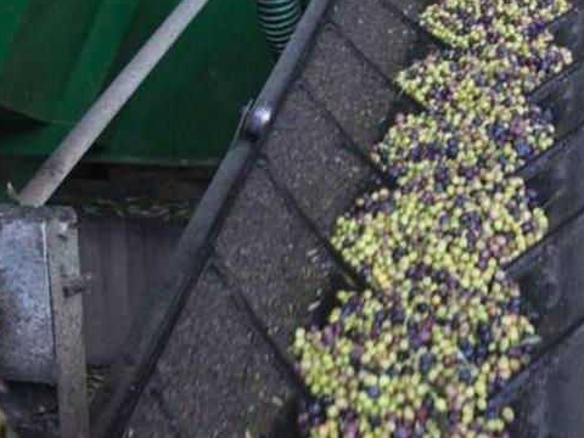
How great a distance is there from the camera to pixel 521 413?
2191 mm

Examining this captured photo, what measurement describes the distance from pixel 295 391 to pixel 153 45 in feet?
3.82

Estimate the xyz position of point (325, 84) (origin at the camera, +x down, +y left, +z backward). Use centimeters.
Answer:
(-35, -9, -304)

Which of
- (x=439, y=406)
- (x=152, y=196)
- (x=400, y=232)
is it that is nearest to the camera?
(x=439, y=406)

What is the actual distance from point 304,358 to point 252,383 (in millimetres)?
118

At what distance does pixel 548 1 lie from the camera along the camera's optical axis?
3.32 meters

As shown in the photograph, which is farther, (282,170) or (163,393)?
(282,170)

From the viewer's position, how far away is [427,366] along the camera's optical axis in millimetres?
2278

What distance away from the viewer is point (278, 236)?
2.63m

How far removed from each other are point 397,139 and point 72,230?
1.12m

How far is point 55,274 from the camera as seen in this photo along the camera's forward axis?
6.39 ft

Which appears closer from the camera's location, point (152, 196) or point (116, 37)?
point (116, 37)

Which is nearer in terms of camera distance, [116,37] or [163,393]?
[163,393]

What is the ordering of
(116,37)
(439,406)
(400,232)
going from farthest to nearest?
1. (116,37)
2. (400,232)
3. (439,406)

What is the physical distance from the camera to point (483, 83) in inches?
120

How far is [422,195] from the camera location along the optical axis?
271cm

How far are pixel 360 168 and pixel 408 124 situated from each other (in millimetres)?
193

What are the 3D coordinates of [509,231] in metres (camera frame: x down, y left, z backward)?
(0.03, -0.48, -2.55)

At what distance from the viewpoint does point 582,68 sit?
299 cm

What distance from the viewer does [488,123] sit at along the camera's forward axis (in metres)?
2.88

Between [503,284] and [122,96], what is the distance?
1130 millimetres

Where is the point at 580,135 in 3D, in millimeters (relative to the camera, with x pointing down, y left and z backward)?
(-201, -697, -2753)

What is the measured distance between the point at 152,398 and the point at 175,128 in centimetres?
233
